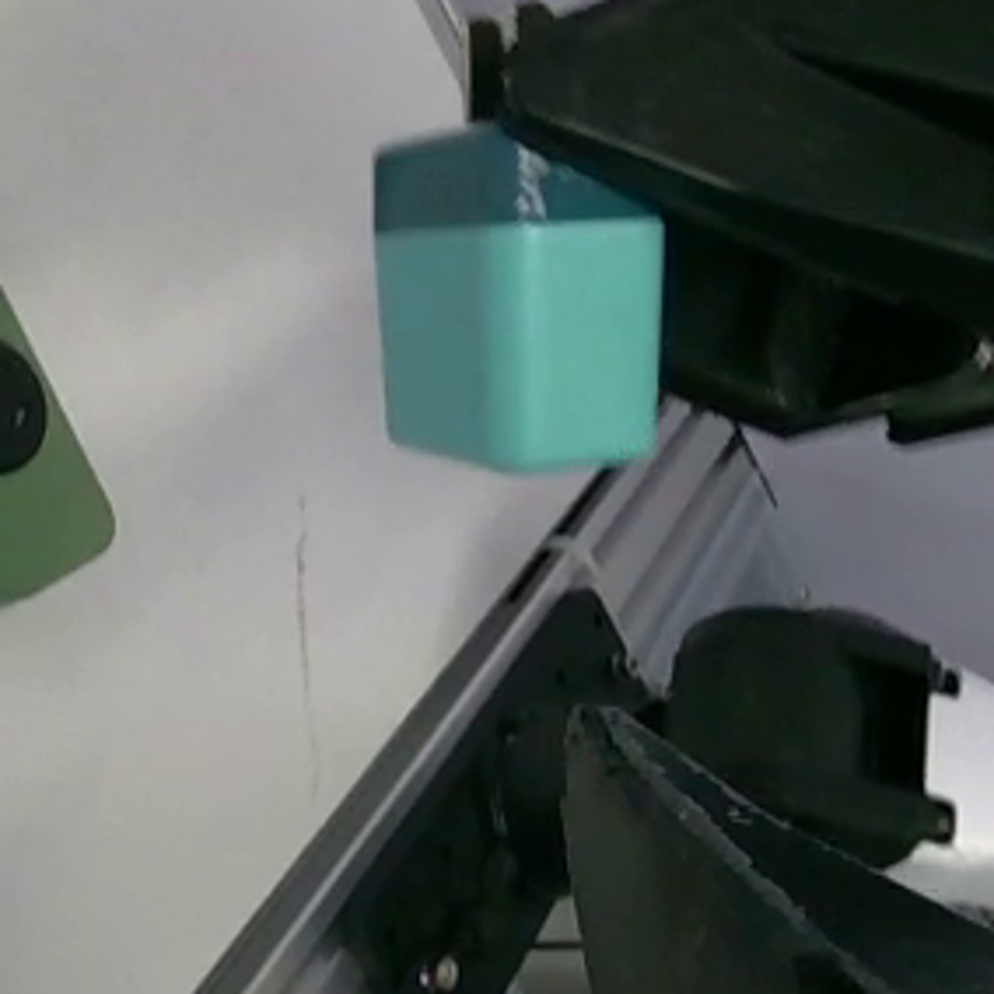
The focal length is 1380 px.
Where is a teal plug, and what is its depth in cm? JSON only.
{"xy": [519, 274], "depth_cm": 17.3}
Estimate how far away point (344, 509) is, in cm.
47.9
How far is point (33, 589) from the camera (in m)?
0.346
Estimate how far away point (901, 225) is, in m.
0.167
